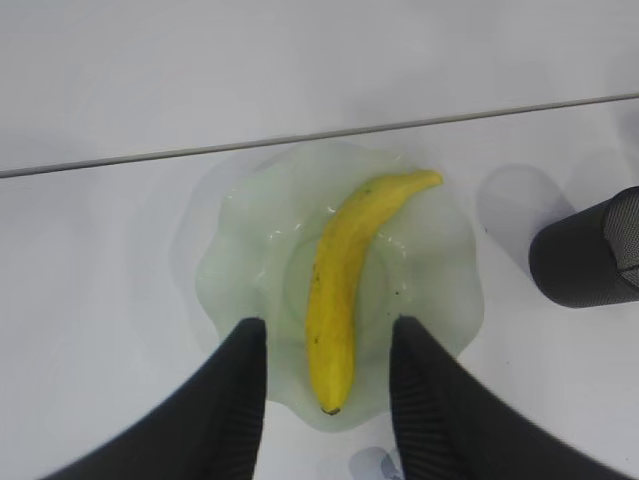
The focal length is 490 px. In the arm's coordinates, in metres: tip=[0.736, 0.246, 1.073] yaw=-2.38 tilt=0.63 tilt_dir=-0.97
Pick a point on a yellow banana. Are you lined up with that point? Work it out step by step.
Yellow banana: at (345, 286)
Spot straight below the gripper: (284, 351)
Error right in the image: about 0.046 m
Error up in the image: about 0.048 m
Image right, in the arm's axes = (cos(yaw), sin(yaw)) = (cos(-2.38), sin(-2.38)) = (-0.724, -0.690)
Image up, in the arm's axes = (-sin(yaw), cos(yaw)) = (0.690, -0.724)
Move = error right * image right + error up * image up = 0.046 * (-0.724, -0.690) + 0.048 * (0.690, -0.724) = (0.000, -0.066) m
New position = tip + move = (0.736, 0.246) + (0.000, -0.066) = (0.736, 0.180) m
Length of the move = sqrt(0.000^2 + (-0.066)^2) = 0.066 m
Lined up (within 0.02 m)? 0.066 >= 0.02, so no
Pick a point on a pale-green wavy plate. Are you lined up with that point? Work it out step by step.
Pale-green wavy plate: at (239, 215)
Spot straight below the gripper: (284, 351)
Error right in the image: about -0.039 m
Error up in the image: about 0.104 m
Image right, in the arm's axes = (cos(yaw), sin(yaw)) = (cos(-2.38), sin(-2.38)) = (-0.724, -0.690)
Image up, in the arm's axes = (-sin(yaw), cos(yaw)) = (0.690, -0.724)
Move = error right * image right + error up * image up = -0.039 * (-0.724, -0.690) + 0.104 * (0.690, -0.724) = (0.100, -0.048) m
New position = tip + move = (0.736, 0.246) + (0.100, -0.048) = (0.836, 0.198) m
Length of the move = sqrt(0.100^2 + (-0.048)^2) = 0.111 m
Lined up (within 0.02 m)? 0.111 >= 0.02, so no
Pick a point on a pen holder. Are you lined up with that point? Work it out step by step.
Pen holder: at (589, 266)
Spot straight below the gripper: (284, 351)
Error right in the image: about 0.223 m
Error up in the image: about 0.063 m
Image right, in the arm's axes = (cos(yaw), sin(yaw)) = (cos(-2.38), sin(-2.38)) = (-0.724, -0.690)
Image up, in the arm's axes = (-sin(yaw), cos(yaw)) = (0.690, -0.724)
Move = error right * image right + error up * image up = 0.223 * (-0.724, -0.690) + 0.063 * (0.690, -0.724) = (-0.118, -0.199) m
New position = tip + move = (0.736, 0.246) + (-0.118, -0.199) = (0.618, 0.047) m
Length of the move = sqrt((-0.118)^2 + (-0.199)^2) = 0.231 m
Lined up (within 0.02 m)? 0.231 >= 0.02, so no
